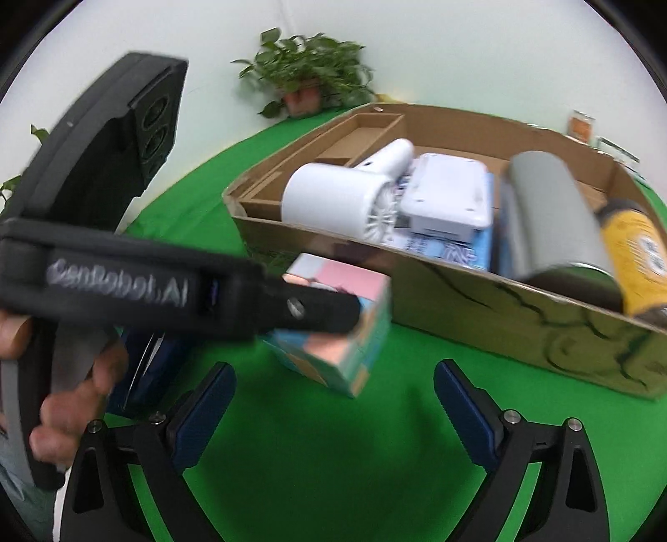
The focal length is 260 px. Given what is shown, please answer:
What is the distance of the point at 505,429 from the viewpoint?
2.43 inches

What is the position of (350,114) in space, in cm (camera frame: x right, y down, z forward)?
(3.2, -26.9, 35.3)

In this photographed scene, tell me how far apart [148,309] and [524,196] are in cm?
22.9

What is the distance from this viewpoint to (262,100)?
29.19 inches

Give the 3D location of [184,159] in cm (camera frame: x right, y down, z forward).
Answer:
(-45.0, -37.7, 63.6)

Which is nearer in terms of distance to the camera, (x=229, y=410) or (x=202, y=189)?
(x=229, y=410)

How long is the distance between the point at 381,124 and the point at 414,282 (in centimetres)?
33.7

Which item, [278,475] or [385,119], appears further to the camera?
[385,119]

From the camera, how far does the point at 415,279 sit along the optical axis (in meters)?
0.14

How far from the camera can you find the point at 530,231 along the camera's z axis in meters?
0.13

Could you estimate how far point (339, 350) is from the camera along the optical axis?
12.7 centimetres

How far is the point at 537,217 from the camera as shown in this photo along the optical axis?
12.7cm

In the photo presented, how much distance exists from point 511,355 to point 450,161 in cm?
20.8

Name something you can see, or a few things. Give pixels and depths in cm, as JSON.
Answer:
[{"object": "box", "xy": [500, 308], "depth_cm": 12.5}, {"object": "potted plant", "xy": [304, 79], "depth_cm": 71.0}, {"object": "cube", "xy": [342, 353], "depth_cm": 12.6}]

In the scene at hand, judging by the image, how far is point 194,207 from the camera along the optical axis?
0.45 metres

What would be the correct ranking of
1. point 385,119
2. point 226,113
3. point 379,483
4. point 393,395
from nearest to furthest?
point 379,483 < point 393,395 < point 385,119 < point 226,113

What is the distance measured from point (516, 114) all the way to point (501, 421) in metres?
0.97

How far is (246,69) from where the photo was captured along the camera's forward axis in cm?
62.1
